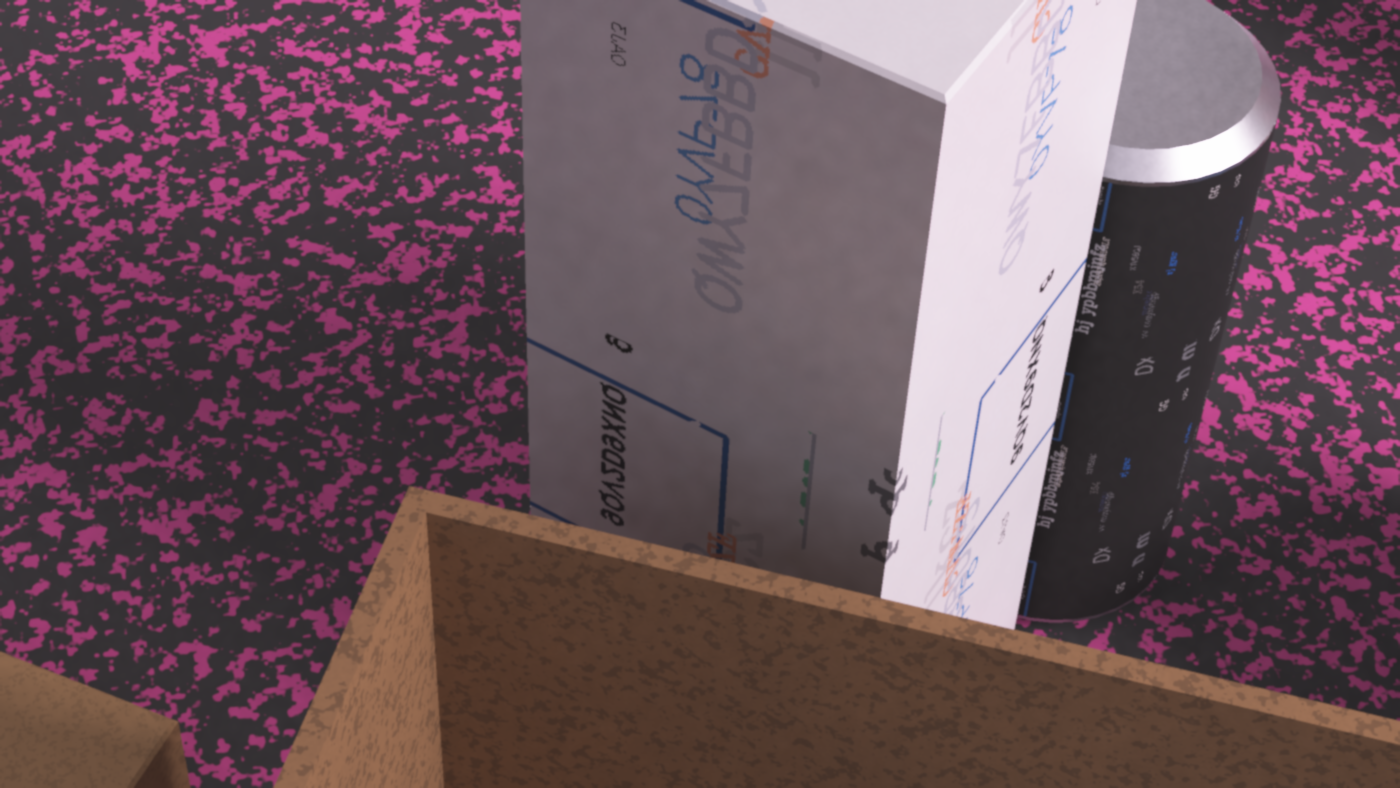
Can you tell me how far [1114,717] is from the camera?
0.432 metres

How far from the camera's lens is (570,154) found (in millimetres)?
436

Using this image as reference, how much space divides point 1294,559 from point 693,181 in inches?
8.80

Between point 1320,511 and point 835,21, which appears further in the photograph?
point 1320,511

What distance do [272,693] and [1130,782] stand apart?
195mm

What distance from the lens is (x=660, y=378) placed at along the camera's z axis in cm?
46.1

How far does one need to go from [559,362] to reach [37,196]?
22.7 centimetres

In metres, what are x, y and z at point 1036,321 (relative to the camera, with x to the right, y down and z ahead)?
(0.058, -0.012, 0.479)

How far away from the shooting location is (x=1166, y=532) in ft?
1.880

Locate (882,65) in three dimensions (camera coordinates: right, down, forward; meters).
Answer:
(0.025, -0.045, 0.387)

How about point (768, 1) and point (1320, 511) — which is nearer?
point (768, 1)

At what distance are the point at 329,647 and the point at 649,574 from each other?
0.152 m

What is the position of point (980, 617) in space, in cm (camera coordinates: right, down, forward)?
(5.4, 4.3, 54.0)

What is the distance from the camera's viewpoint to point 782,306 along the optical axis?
0.431 meters

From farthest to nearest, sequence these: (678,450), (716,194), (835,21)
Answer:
(678,450)
(716,194)
(835,21)

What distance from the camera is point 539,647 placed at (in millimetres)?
460

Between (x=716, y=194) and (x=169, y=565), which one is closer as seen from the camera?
(x=716, y=194)

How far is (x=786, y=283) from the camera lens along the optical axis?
0.427m

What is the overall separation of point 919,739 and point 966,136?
0.348 ft

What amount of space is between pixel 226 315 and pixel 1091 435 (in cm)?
20.8

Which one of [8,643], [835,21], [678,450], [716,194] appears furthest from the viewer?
[8,643]

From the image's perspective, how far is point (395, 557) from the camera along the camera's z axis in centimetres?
43.6

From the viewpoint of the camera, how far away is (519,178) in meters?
0.664
